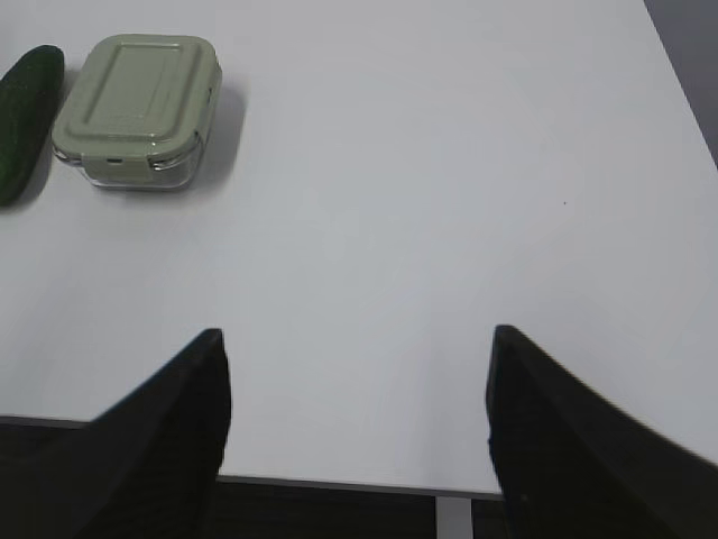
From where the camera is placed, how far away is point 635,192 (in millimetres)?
450

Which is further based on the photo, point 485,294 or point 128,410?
point 485,294

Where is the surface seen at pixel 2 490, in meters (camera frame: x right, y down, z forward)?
(-0.042, 0.029, 0.065)

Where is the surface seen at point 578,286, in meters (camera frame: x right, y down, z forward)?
(0.156, 0.027, 0.398)

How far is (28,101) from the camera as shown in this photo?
44.9 cm

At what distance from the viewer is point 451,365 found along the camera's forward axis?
362 millimetres

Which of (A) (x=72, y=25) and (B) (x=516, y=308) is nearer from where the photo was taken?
(B) (x=516, y=308)

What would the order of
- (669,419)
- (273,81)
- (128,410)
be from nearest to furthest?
(128,410), (669,419), (273,81)

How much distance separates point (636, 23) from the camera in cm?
58.4

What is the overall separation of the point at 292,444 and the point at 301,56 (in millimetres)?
369

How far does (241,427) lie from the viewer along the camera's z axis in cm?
33.7

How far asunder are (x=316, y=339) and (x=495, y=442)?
10.45 inches

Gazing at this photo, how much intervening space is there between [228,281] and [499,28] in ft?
1.277

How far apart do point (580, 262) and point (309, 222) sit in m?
0.206

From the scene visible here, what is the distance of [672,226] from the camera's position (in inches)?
16.99

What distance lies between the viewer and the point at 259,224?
0.424 metres

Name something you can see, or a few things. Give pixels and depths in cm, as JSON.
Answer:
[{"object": "lunch box", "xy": [140, 109], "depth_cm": 41.3}]

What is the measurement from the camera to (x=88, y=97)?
0.417 m
